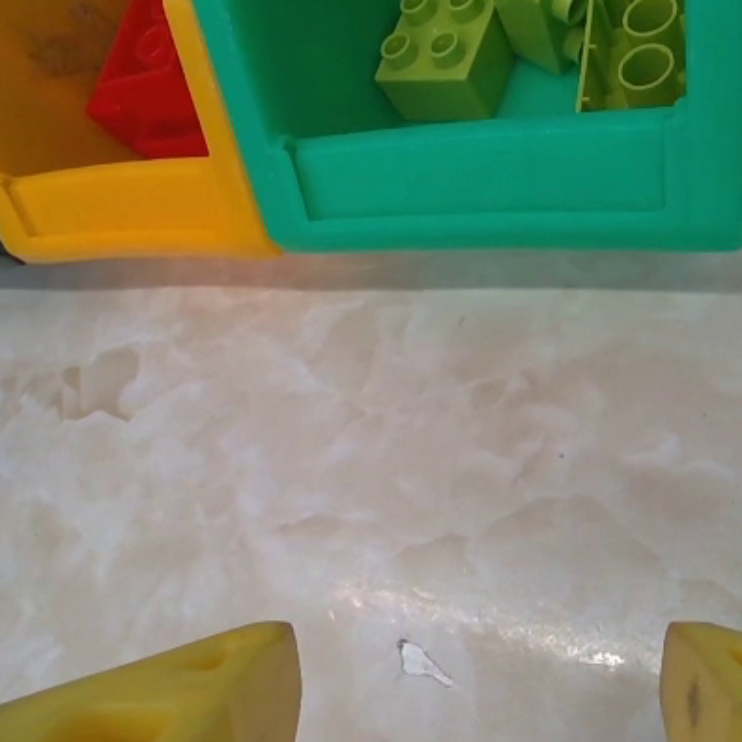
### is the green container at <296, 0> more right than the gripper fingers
No.

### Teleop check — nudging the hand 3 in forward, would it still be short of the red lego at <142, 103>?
Yes.

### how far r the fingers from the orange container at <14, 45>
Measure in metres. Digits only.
0.259

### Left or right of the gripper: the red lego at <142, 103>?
left

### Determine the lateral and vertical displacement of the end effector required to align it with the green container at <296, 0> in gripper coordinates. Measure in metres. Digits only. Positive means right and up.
[-0.045, 0.079]

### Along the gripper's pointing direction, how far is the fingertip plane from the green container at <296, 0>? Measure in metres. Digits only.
0.137

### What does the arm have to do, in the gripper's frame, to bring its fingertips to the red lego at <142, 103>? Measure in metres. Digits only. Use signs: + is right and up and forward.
[-0.105, 0.051, 0.176]

